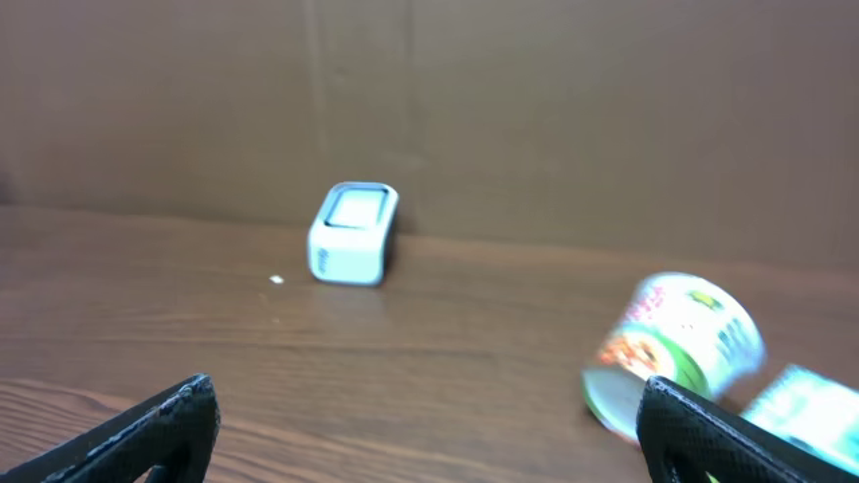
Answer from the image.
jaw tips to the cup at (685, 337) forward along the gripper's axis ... 17.1 centimeters
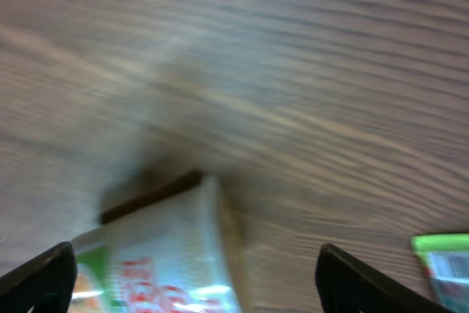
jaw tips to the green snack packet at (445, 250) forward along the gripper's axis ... 10.4 centimeters
